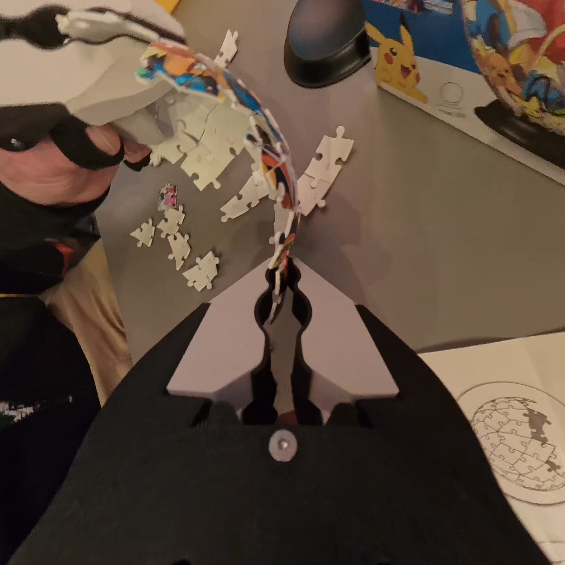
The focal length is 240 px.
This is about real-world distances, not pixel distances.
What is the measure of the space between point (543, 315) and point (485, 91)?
105 millimetres

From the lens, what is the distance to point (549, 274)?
11.2cm

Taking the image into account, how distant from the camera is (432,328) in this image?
0.133 m

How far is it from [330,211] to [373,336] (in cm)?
11.2

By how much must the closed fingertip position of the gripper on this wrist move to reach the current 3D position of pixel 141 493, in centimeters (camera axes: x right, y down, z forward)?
(-2.6, 5.3, -11.0)

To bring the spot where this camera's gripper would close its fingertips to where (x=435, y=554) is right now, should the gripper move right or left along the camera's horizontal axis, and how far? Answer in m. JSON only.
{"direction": "right", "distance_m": 0.023}

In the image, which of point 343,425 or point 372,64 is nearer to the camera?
point 343,425

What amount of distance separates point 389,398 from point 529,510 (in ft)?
0.390

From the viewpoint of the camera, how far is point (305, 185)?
0.585 feet

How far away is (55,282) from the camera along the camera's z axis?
16.20 inches

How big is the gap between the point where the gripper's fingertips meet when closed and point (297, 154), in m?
0.094

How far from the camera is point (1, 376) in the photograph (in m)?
0.251

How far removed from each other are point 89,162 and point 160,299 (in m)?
0.146

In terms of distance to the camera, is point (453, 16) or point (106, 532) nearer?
point (106, 532)

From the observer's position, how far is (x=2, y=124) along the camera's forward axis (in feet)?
0.358

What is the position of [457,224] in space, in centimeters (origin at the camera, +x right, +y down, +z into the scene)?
(9.7, -3.2, 13.2)

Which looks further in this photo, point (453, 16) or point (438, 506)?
point (453, 16)

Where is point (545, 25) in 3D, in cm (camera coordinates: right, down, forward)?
(8.0, -7.8, 7.2)

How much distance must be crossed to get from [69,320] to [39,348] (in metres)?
0.055

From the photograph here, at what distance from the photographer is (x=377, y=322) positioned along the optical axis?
0.087m

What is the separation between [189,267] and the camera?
0.782 ft

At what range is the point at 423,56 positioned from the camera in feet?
0.370

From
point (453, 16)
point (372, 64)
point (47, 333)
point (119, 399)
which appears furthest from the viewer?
point (47, 333)

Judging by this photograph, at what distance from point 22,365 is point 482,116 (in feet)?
1.498

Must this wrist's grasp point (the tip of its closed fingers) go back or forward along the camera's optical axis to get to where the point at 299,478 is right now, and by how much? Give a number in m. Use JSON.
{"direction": "back", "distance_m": 0.108}

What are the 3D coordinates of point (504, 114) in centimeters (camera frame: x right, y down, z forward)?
(9.8, -7.4, 10.5)

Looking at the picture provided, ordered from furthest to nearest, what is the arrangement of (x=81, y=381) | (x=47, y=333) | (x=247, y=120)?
(x=47, y=333) > (x=81, y=381) > (x=247, y=120)
